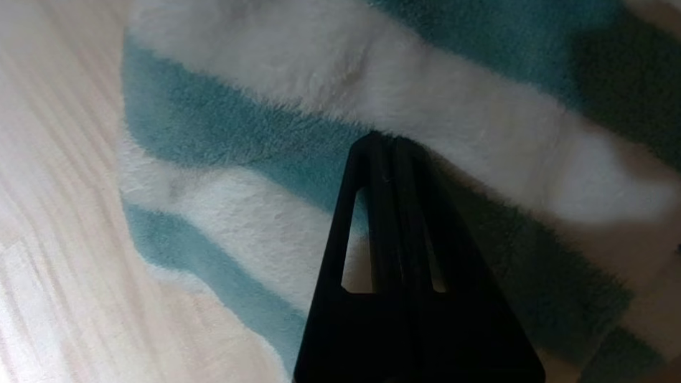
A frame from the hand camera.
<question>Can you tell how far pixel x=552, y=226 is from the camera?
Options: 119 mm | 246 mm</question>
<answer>119 mm</answer>
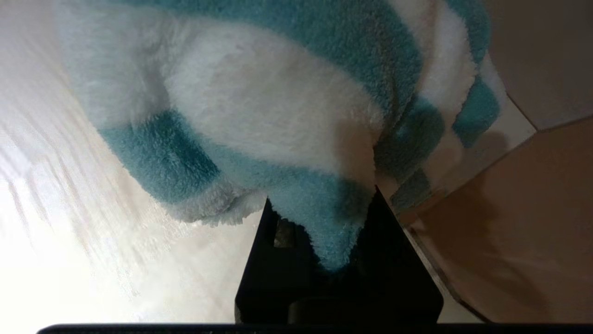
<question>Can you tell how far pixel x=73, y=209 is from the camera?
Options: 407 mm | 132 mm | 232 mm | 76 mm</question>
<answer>232 mm</answer>
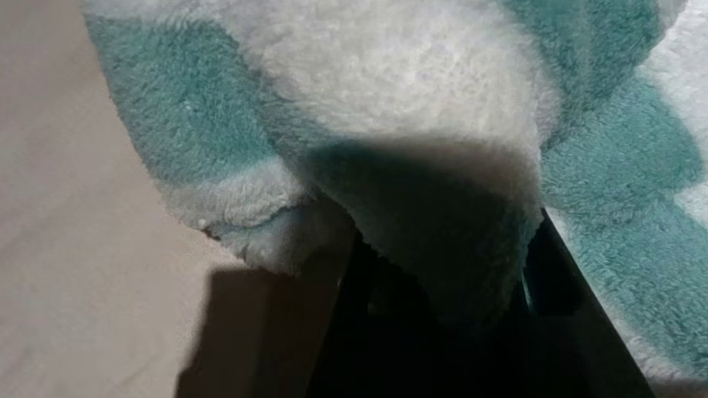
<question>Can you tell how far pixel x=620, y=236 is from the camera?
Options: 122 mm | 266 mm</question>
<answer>122 mm</answer>
